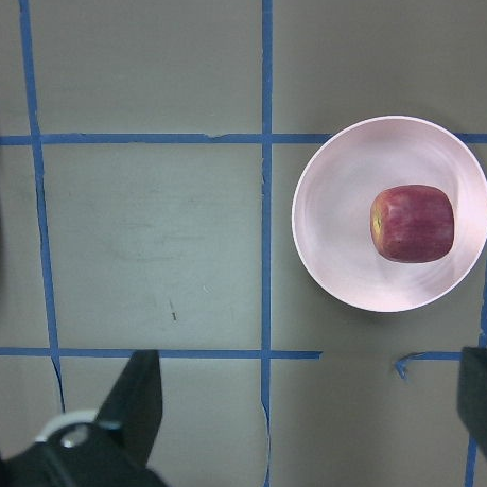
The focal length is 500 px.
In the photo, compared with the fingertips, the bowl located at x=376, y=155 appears higher.
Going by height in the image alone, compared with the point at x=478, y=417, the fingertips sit higher.
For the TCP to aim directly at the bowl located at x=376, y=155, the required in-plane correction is 8 centimeters right and 5 centimeters up.
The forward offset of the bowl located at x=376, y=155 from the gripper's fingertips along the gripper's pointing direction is 36 centimeters.
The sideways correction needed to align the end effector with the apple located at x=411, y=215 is 11 centimeters right.
